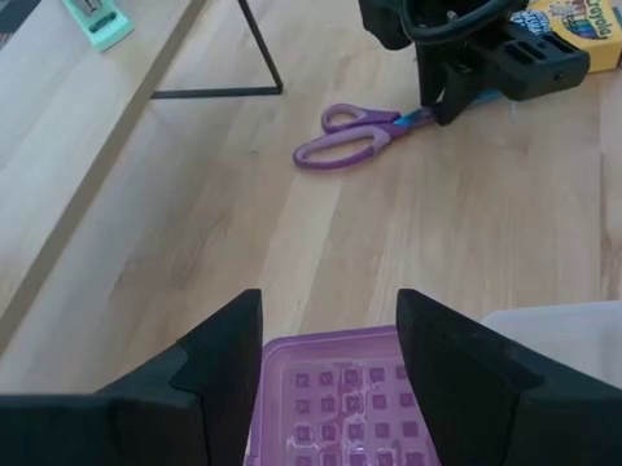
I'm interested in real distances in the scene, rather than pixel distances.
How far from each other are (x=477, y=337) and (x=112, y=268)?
1.242ft

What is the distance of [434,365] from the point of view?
0.278 ft

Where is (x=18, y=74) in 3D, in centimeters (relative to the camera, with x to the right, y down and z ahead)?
(-23.2, -12.6, 32.2)

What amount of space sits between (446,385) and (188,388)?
49mm

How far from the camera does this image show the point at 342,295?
1.026ft

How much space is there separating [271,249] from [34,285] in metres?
0.18

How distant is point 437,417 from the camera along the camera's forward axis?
8.5 centimetres

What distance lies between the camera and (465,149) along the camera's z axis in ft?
1.14

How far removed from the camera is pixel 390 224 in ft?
1.09

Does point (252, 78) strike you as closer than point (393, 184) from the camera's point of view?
No

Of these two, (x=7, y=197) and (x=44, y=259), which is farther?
(x=7, y=197)

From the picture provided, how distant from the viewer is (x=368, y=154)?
37.1 centimetres

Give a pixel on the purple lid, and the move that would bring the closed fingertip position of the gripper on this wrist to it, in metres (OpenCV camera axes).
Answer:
(342, 408), offset (0.015, 0.092, 0.158)

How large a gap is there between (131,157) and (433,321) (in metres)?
0.45

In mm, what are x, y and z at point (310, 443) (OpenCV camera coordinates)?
(-1, 132, 260)

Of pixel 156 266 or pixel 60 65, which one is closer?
pixel 60 65

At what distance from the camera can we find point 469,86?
1.047 feet

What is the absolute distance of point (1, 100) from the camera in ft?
1.01
